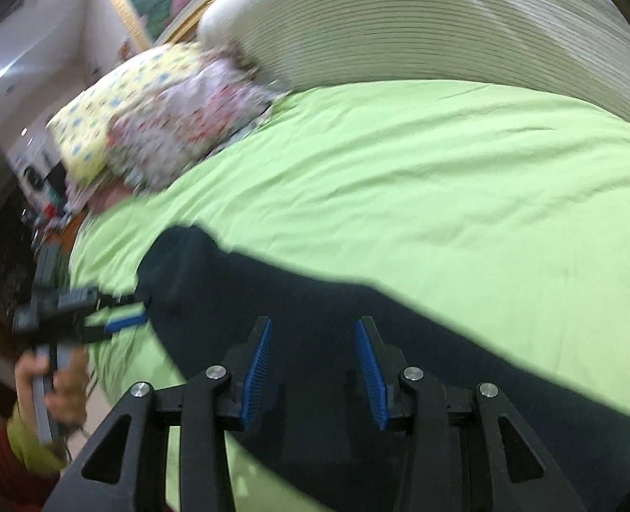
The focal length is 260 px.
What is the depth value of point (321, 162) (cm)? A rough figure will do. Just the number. 34
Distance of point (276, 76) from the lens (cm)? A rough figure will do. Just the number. 50
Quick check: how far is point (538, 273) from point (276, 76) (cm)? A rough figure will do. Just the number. 61
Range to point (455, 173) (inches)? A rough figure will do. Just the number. 10
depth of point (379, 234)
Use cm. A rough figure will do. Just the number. 26
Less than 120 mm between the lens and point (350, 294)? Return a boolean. False
